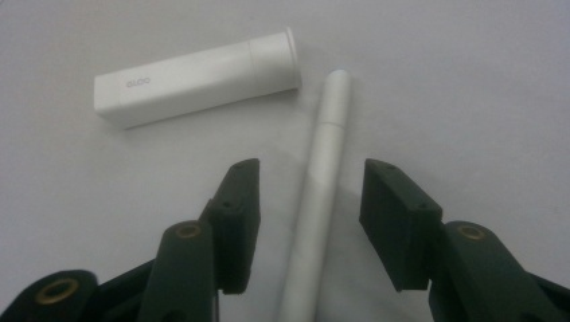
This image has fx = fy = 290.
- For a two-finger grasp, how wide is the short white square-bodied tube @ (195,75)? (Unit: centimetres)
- 2.4 centimetres
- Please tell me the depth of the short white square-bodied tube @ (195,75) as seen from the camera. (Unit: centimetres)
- 12.1 centimetres
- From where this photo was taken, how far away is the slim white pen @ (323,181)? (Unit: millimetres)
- 120 millimetres
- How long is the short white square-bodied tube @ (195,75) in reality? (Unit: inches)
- 3.4 inches
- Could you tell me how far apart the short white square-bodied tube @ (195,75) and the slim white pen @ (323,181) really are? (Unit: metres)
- 0.068 metres
